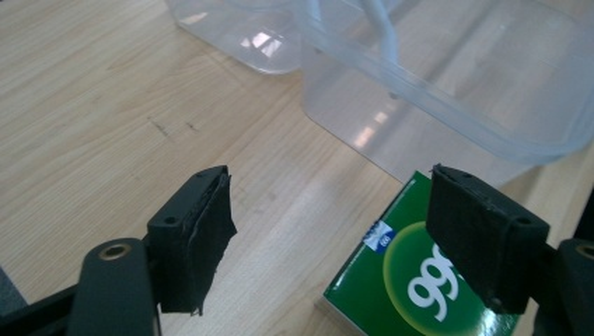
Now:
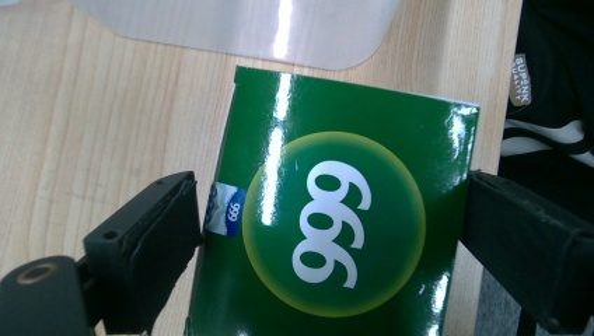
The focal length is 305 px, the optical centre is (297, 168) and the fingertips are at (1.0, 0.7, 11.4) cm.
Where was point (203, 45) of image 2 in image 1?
[357, 148]
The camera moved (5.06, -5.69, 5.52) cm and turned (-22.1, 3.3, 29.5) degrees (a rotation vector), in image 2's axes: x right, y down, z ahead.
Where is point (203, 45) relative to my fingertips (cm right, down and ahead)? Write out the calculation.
Match in image 1: (357, 148)
Lens distortion: small
Without the rotation = (357, 148) rotated by (22.1, -3.3, -29.5) degrees = (294, -1)
Shift in x = 294 - 203 = 91 px
Pixels from centre = 294 - 297 = -3 px
Depth = (focal length * move right - pixels from centre * move ahead) / shift = (305 * 5.06 - (-3) * 5.52) / 91 = (1543.3 - (-16.56)) / 91 = 1559.86 / 91 = 17.1 cm
Right of the camera = (x - centre x) * depth / focal length = (203 - 297) * 17.1 / 305 = -5.3 cm
Down from the camera = (y - centre y) * depth / focal length = (45 - 168) * 17.1 / 305 = -6.9 cm
Offset = (right, down, depth) - fingertips = (-5.3, -6.9, 17.1) - (1.0, 0.7, 11.4) = (-6.3, -7.6, 5.7) cm
Between the fingers? no
